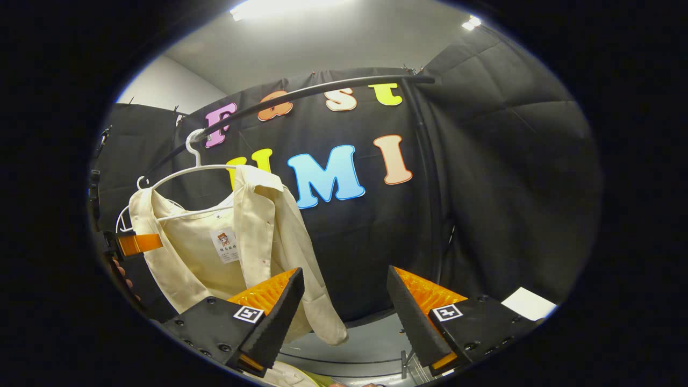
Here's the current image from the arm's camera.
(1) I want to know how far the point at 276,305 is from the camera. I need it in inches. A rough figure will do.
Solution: 3
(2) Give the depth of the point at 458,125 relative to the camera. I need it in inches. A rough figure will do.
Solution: 27
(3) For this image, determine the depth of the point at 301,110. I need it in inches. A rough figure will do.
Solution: 35
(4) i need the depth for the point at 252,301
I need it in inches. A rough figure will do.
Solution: 3
